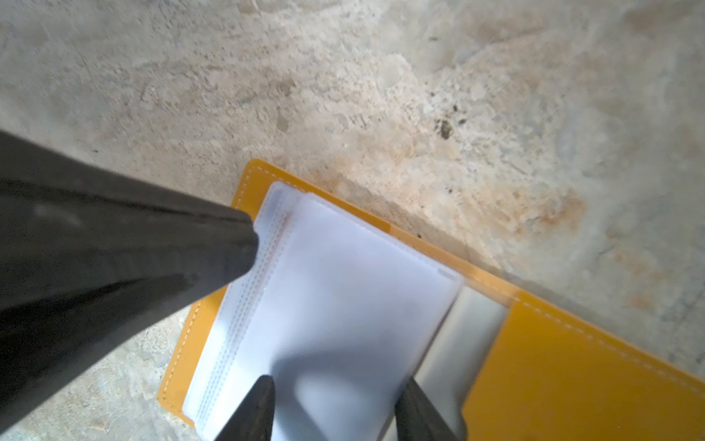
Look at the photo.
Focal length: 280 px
depth of the surface at [326, 252] = 92 mm
front-most of the surface at [7, 118], the surface at [604, 406] = the surface at [604, 406]
the surface at [196, 309] depth value = 111 mm
